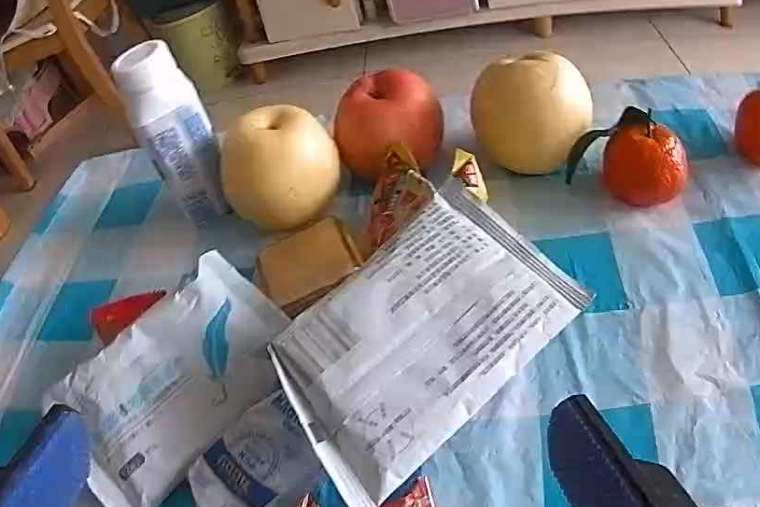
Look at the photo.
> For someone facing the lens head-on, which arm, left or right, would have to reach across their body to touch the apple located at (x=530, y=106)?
right
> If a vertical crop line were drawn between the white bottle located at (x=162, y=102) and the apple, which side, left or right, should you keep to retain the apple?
right
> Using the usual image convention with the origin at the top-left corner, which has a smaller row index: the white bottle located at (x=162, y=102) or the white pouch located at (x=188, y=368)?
the white bottle
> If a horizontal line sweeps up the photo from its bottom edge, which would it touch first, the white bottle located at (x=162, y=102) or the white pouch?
the white pouch
